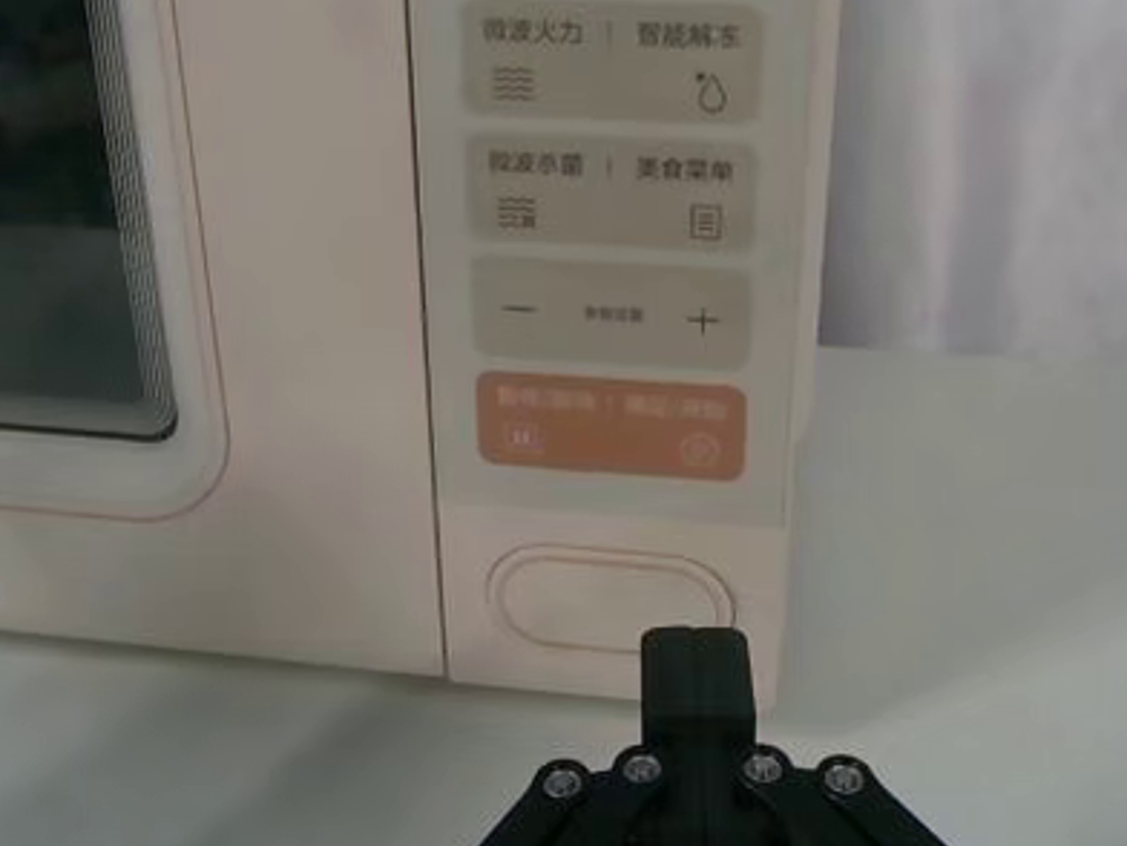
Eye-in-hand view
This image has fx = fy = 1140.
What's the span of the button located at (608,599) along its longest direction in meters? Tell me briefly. Estimated 0.058m.
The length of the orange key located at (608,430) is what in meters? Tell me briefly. close to 0.059m
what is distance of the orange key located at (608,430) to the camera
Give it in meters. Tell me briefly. Close to 0.251m.
